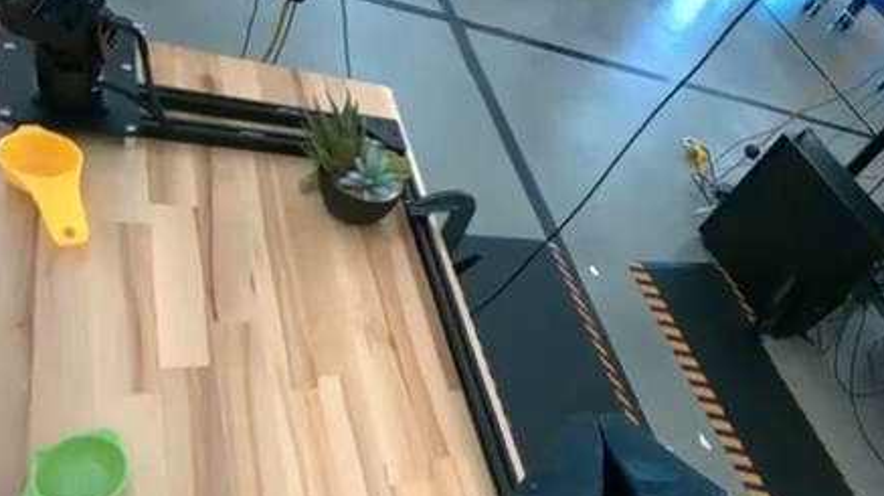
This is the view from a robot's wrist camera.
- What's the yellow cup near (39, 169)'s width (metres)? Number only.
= 0.062
